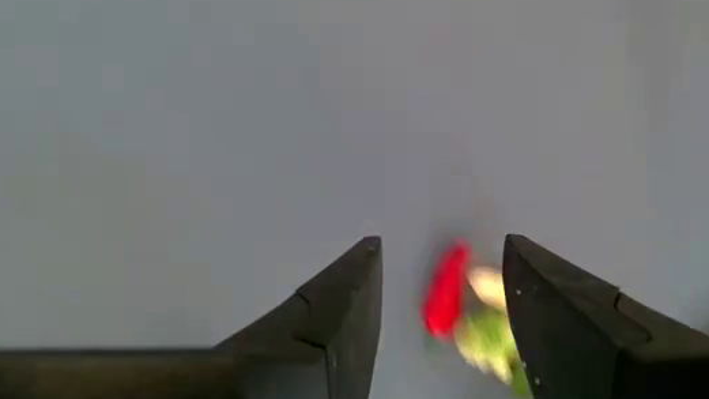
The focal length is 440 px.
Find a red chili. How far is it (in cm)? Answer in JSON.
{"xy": [441, 312], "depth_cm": 20.7}
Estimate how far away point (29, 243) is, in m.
0.188
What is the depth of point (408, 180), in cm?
20.0
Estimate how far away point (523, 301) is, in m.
0.102
